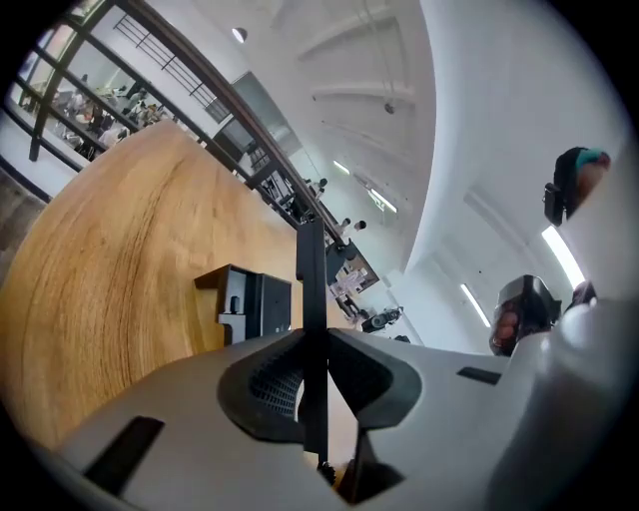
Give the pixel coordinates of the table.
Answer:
[109, 268]

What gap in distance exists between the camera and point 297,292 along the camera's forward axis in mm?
472

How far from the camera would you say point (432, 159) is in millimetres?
1030

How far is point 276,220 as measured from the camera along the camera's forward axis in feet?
2.492

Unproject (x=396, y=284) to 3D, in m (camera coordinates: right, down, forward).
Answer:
(2.494, 0.896, 4.326)

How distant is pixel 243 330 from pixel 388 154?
4.442 meters

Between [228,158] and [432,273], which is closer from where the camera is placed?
[228,158]

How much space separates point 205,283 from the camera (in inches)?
6.84

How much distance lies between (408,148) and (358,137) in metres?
1.734

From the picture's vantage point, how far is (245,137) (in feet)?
14.521

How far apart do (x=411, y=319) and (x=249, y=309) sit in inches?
198.29

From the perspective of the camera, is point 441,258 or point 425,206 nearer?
point 425,206

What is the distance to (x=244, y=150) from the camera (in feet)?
15.589

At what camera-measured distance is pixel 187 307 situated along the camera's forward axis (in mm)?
154

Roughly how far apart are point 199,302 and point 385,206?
16.492 ft

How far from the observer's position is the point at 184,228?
21.3 centimetres

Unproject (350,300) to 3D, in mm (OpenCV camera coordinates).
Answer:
(375, 489, 1587)

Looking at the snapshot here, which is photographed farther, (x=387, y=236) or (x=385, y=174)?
(x=387, y=236)
